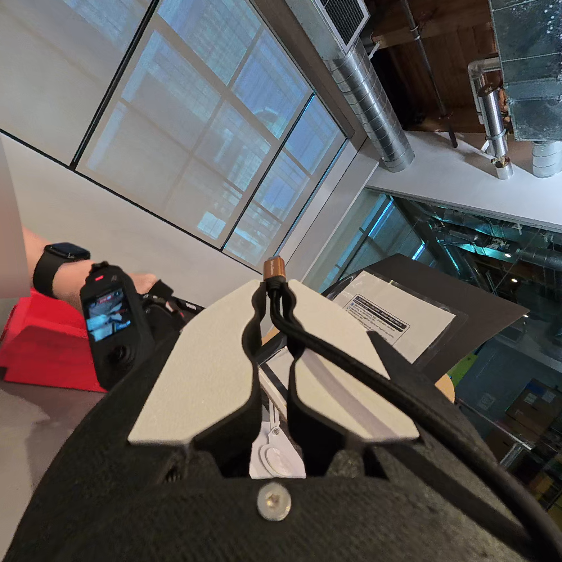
How far back from the lens is the spot at pixel <72, 237>? (in m) Tell me briefly.

The depth is 2.53 meters.

Say the depth of the spot at pixel <248, 2>. (in m) Tell me briefly.

2.69 meters.

Need depth of the spot at pixel <141, 355> from the camera. (in m) Tell me briefly.

It's roughly 0.22 meters from the lens.

